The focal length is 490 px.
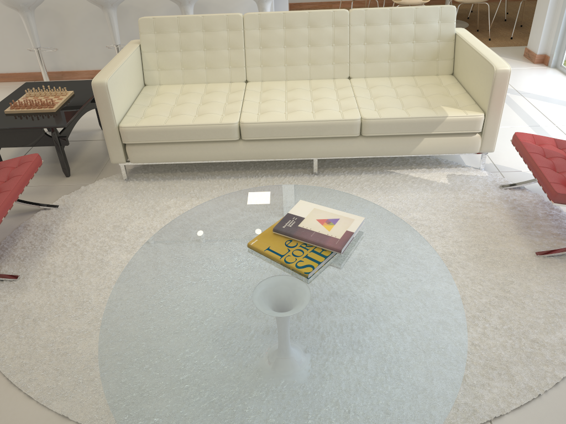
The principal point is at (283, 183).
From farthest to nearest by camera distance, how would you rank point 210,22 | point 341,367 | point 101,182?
point 210,22, point 101,182, point 341,367

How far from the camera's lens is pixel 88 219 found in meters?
3.01

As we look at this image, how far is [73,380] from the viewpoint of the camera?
2.02 metres

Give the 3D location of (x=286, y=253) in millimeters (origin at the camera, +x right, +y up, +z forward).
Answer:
(15, -288, 2010)

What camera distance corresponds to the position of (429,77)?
3.66 m

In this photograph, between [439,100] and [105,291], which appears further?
[439,100]

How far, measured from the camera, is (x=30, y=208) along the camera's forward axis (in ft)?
10.4

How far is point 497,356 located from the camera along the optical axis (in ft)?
6.70

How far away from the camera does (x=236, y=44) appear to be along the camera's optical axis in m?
3.66

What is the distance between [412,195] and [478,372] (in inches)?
52.2

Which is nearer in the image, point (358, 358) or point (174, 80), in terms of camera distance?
point (358, 358)

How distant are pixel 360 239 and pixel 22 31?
15.2 feet

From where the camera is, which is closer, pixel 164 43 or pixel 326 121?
pixel 326 121

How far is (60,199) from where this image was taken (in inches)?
127

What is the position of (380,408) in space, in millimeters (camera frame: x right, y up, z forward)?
(284, -660, 1433)

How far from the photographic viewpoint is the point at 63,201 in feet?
10.5

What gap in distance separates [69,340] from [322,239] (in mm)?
1234

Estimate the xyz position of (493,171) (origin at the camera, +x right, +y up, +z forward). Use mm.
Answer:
(1433, 76, 3333)

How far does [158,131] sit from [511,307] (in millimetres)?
2250

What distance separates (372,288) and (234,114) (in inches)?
69.2

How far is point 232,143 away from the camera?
127 inches

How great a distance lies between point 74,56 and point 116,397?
4.55 meters

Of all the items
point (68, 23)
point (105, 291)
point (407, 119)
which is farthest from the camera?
point (68, 23)
